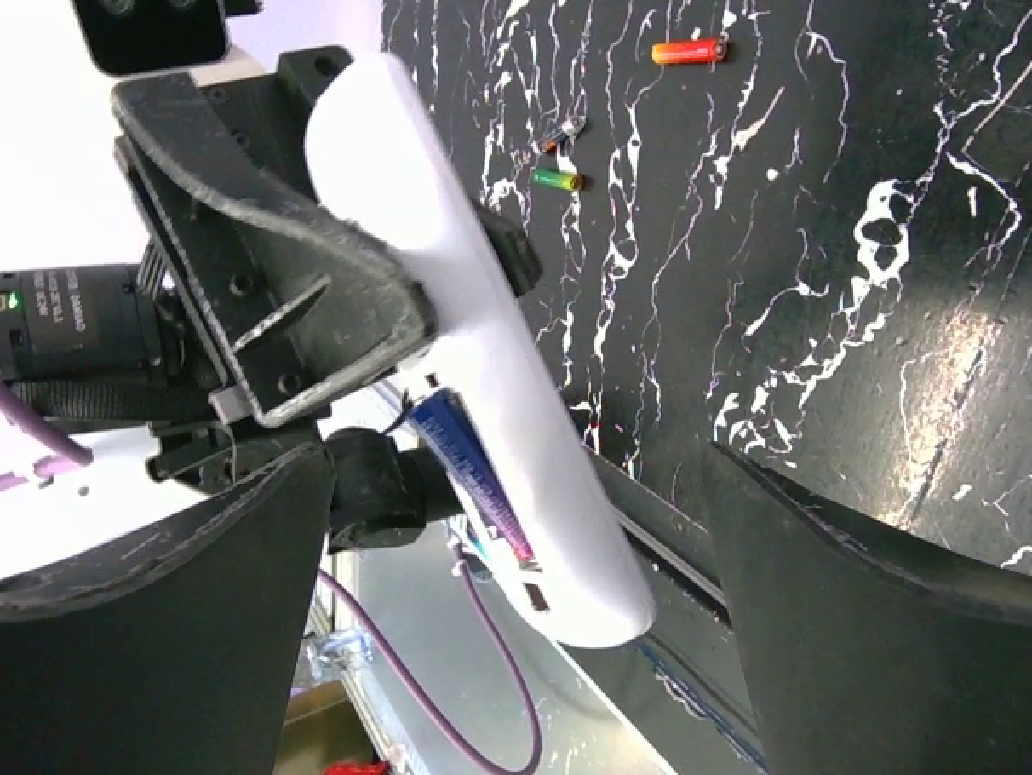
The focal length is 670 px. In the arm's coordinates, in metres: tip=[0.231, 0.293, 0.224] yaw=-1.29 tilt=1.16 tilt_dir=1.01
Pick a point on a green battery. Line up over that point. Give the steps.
Green battery: at (559, 179)
Where the gripper would land: (518, 460)
Offset right in the picture ~ -0.241 m (measured in the arm's xy plane; from this camera angle, the point appears right of the landing spot)
Offset up in the picture ~ 0.113 m
Picture right, in the arm's axes = (cos(yaw), sin(yaw)) = (cos(-1.29), sin(-1.29)) = (0.277, -0.961)
Picture up, in the arm's axes = (-sin(yaw), cos(yaw)) = (0.961, 0.277)
Move = offset right * picture right + offset up * picture up = -0.241 * (0.277, -0.961) + 0.113 * (0.961, 0.277) = (0.042, 0.263) m
Goal = tip + move = (0.231, 0.293) + (0.042, 0.263) = (0.273, 0.556) m
Distance to move = sqrt(0.042**2 + 0.263**2) = 0.266 m
Already lined up (within 0.02 m)? 0.266 >= 0.02, so no
